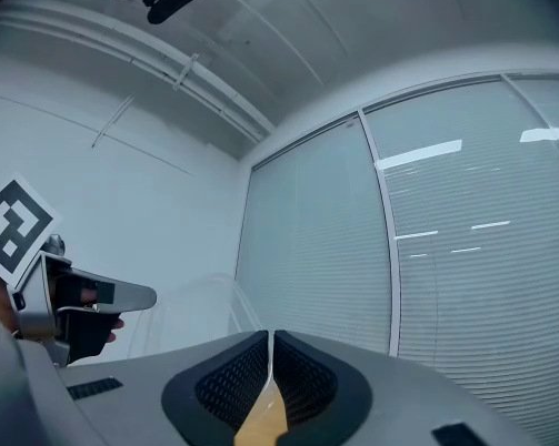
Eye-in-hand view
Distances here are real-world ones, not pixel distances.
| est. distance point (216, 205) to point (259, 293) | 84.2 centimetres |
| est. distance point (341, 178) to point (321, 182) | 12.5 centimetres |
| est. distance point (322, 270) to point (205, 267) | 86.8 centimetres |
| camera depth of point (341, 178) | 91.4 centimetres |
